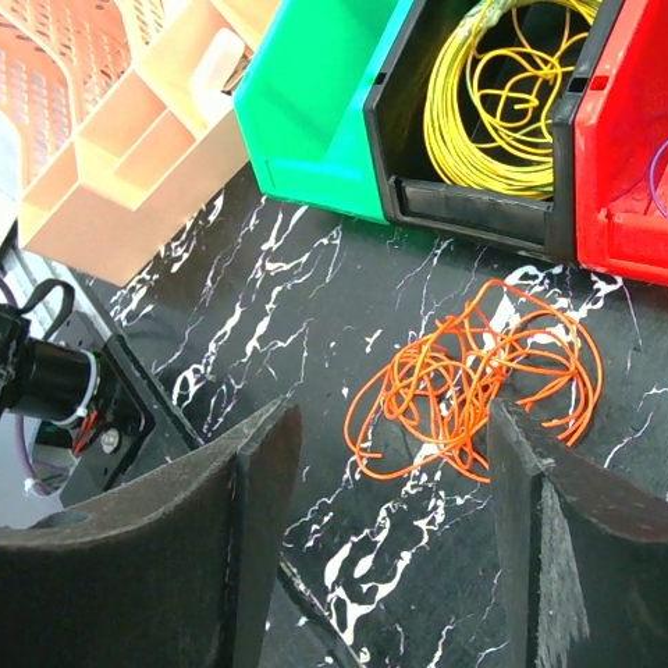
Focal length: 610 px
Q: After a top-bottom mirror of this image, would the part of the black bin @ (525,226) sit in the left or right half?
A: Right.
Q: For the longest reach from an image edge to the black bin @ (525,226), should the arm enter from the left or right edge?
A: Left.
